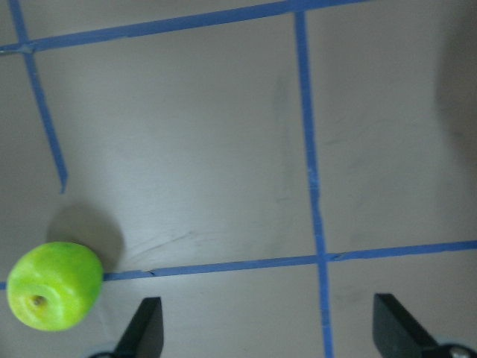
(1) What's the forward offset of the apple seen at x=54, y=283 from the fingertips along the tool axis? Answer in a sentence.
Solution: The fingertips would draw level with the apple seen at x=54, y=283 after a forward move of 0.141 m.
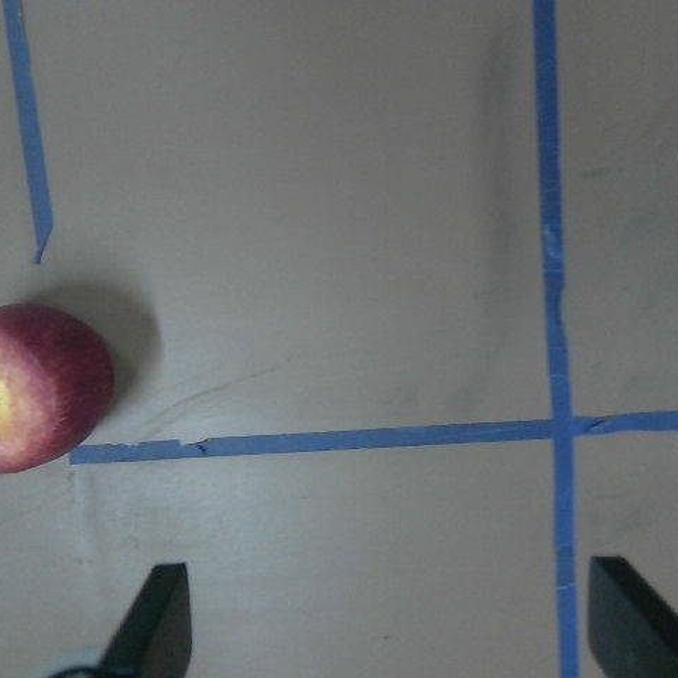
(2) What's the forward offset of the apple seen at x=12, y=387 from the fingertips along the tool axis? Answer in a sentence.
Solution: The fingertips would draw level with the apple seen at x=12, y=387 after a forward move of 0.115 m.
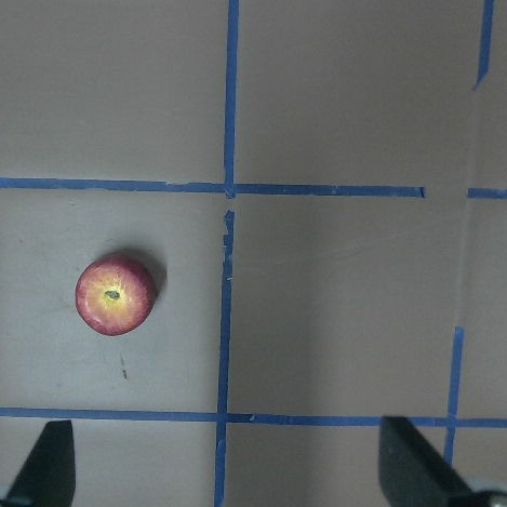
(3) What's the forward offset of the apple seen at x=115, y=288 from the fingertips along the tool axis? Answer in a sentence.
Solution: The fingertips would draw level with the apple seen at x=115, y=288 after a forward move of 0.289 m.
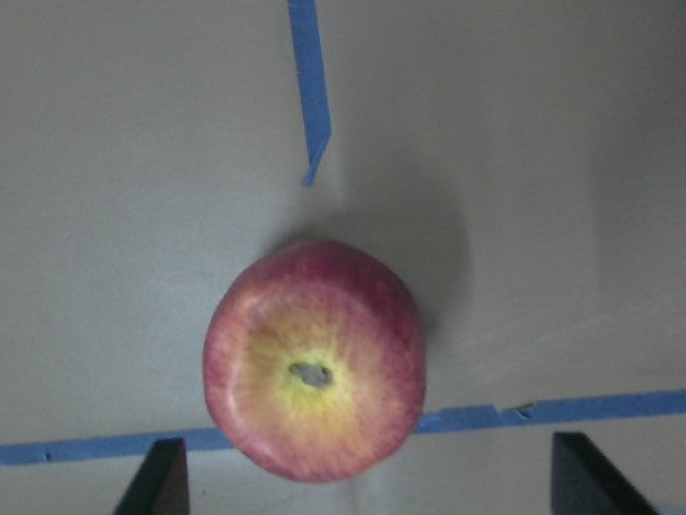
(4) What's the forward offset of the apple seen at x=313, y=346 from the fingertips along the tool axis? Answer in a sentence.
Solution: The fingertips would draw level with the apple seen at x=313, y=346 after a forward move of 0.014 m.
